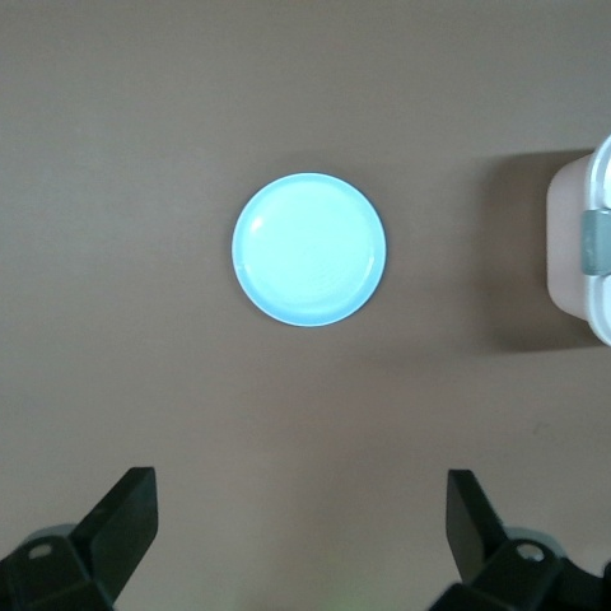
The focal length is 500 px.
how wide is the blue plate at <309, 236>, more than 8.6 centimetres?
Yes
